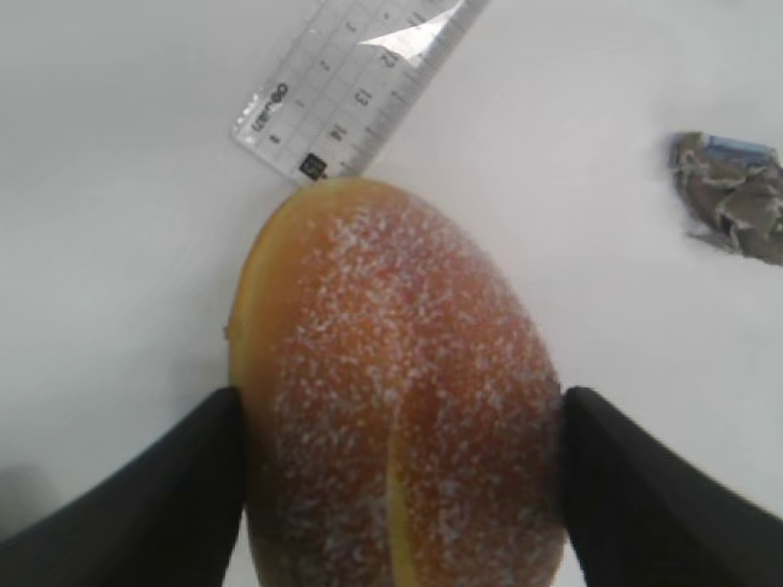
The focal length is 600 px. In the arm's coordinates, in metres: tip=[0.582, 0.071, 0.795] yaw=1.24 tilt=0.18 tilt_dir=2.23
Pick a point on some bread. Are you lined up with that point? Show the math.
Bread: at (393, 373)
Going straight down, the gripper lands at: (403, 431)
Offset right in the image: about -0.004 m
Offset up in the image: about 0.021 m
Image right, in the arm's axes = (cos(yaw), sin(yaw)) = (cos(1.24), sin(1.24)) = (0.325, 0.946)
Image up, in the arm's axes = (-sin(yaw), cos(yaw)) = (-0.946, 0.325)
Move = offset right * image right + offset up * image up = -0.004 * (0.325, 0.946) + 0.021 * (-0.946, 0.325) = (-0.021, 0.003) m
Target = tip + move = (0.582, 0.071) + (-0.021, 0.003) = (0.561, 0.074) m
Length of the move = sqrt((-0.021)^2 + 0.003^2) = 0.021 m
Lined up (within 0.02 m)? 0.021 >= 0.02, so no
